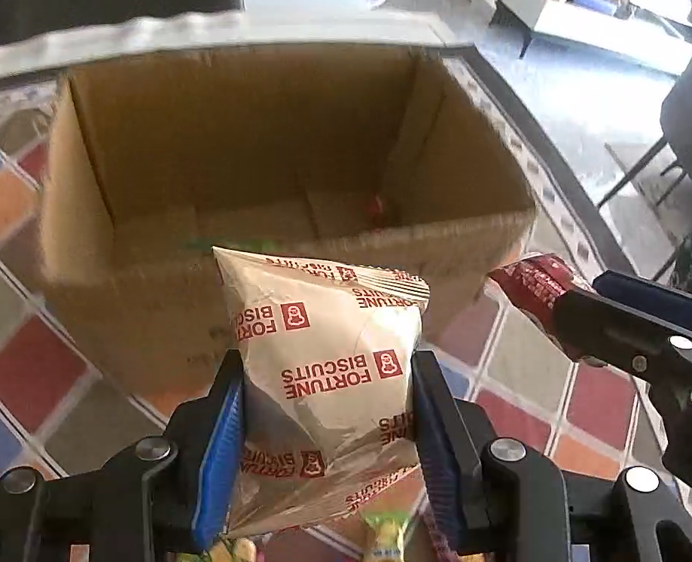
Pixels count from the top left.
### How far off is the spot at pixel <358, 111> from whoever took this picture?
304 mm

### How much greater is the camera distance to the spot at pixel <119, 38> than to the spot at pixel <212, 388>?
372 mm

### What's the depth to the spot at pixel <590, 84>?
2122 mm

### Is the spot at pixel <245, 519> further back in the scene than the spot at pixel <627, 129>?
nope

